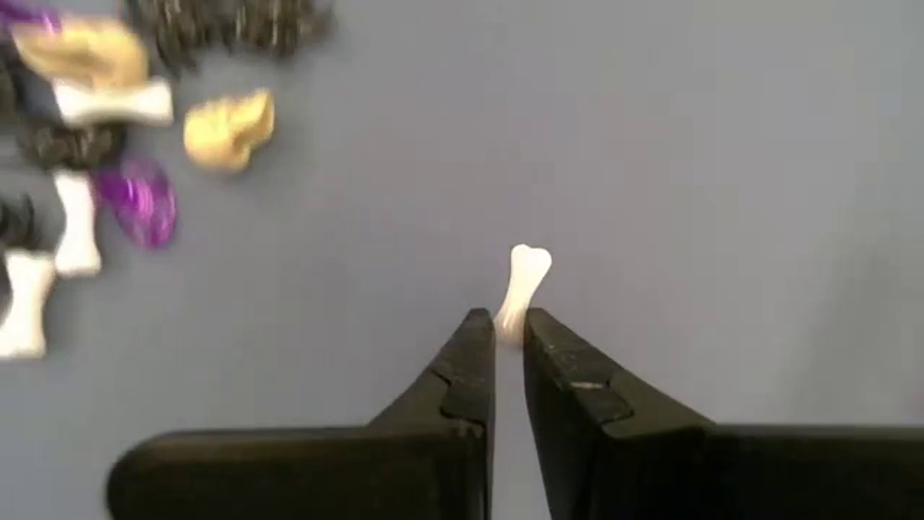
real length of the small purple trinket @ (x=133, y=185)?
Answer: approx. 0.023 m
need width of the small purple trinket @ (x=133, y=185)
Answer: approx. 0.015 m
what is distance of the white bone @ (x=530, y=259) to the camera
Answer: approx. 0.110 m
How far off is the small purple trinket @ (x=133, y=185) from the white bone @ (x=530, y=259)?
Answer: approx. 0.103 m
